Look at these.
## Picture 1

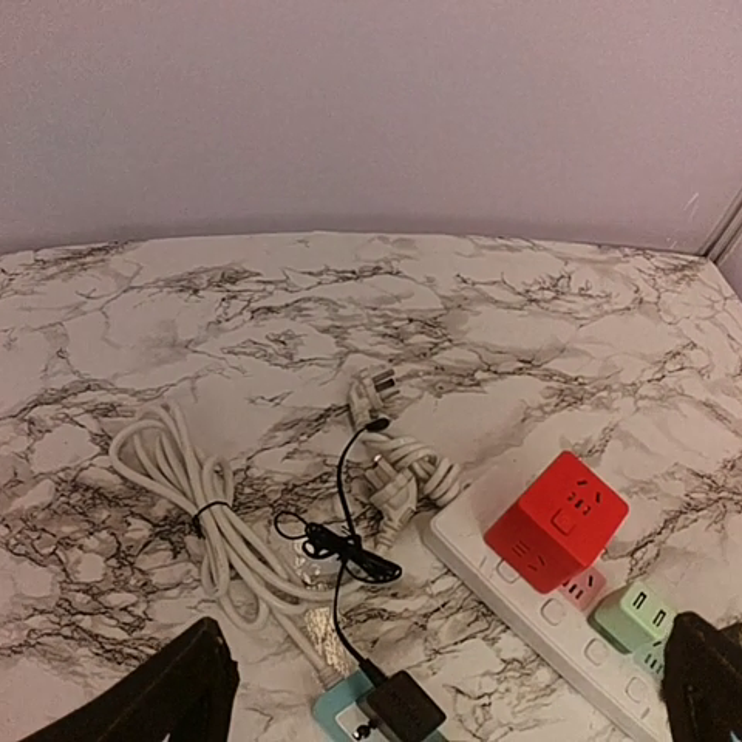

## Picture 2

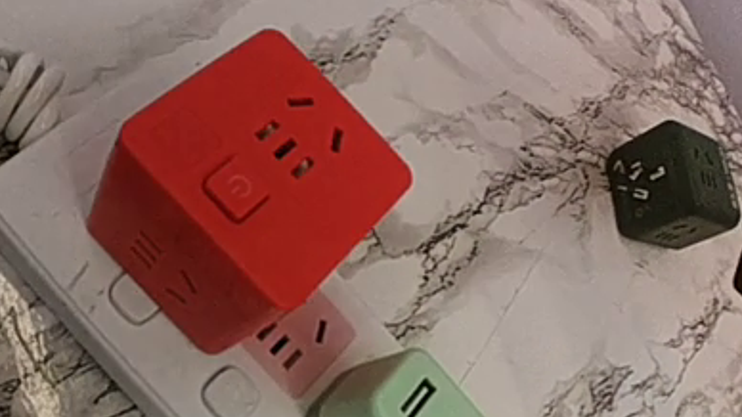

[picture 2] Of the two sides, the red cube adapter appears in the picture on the left.
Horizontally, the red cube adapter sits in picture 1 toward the right.
